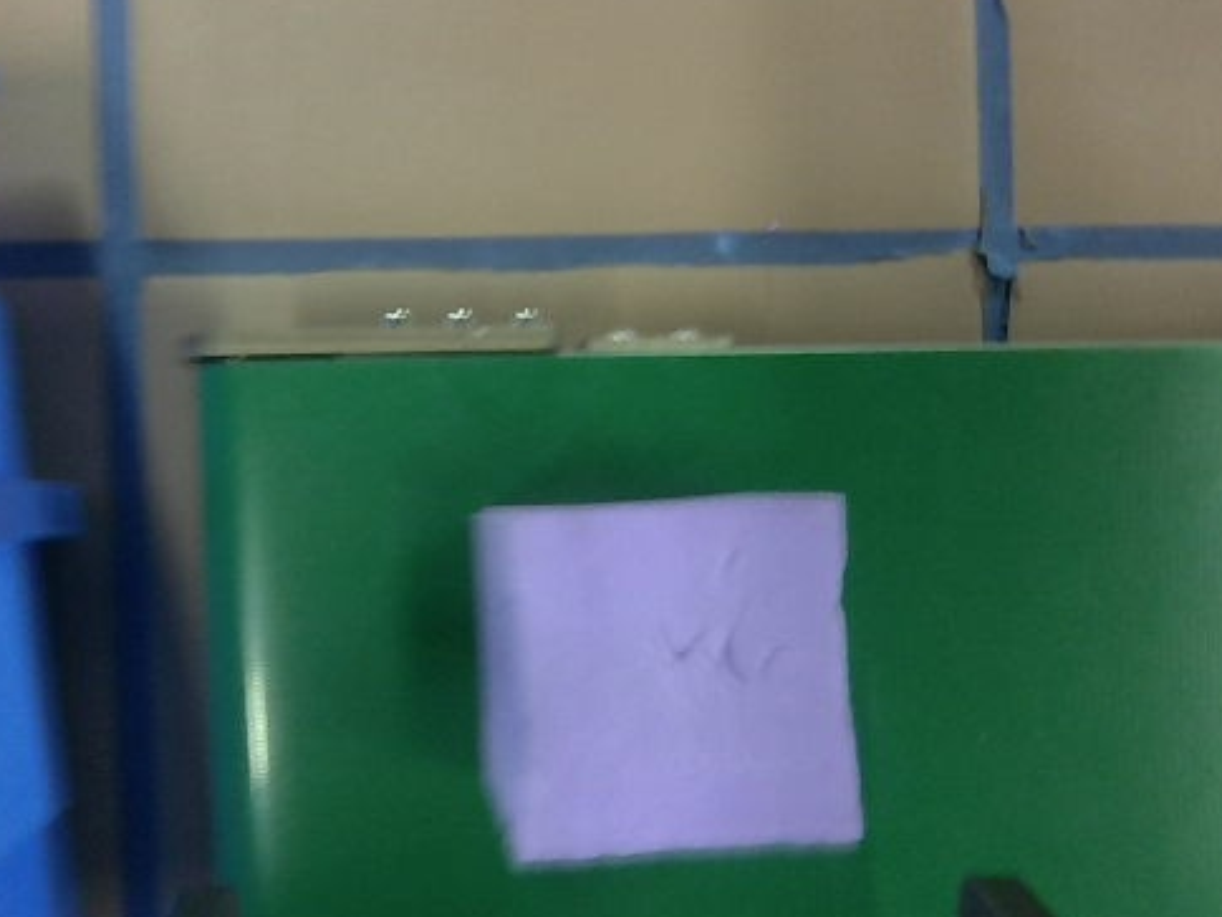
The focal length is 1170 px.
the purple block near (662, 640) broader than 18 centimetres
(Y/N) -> N
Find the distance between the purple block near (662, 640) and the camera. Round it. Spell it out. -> twenty-three centimetres
